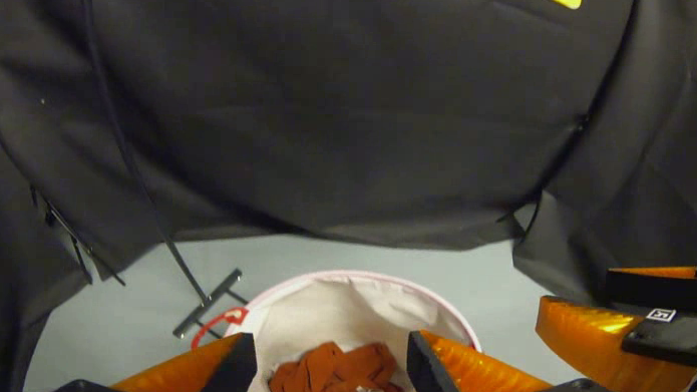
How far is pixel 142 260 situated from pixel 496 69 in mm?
1356

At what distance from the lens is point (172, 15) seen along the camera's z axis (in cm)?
47.0

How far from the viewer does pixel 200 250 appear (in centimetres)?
107.6

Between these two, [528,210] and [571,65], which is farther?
[528,210]

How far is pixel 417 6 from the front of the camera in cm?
53.3

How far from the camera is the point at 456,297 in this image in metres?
1.090

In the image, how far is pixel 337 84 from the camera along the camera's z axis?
0.670 metres

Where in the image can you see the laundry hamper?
(361, 297)

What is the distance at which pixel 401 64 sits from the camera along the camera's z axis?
2.099 ft

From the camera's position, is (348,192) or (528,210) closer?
(348,192)

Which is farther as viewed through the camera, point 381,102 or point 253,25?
point 381,102

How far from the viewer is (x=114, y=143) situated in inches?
25.86

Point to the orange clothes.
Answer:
(335,384)

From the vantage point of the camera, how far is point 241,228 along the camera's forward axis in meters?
1.005

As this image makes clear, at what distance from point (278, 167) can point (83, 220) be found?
0.722 meters

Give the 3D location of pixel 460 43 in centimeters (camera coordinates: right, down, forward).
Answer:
(25.0, -37.7, 59.9)

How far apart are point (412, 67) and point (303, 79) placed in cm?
24.2

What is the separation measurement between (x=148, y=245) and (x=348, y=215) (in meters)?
0.730

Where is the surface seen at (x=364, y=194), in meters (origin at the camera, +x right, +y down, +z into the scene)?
(0.048, -0.003, 0.945)
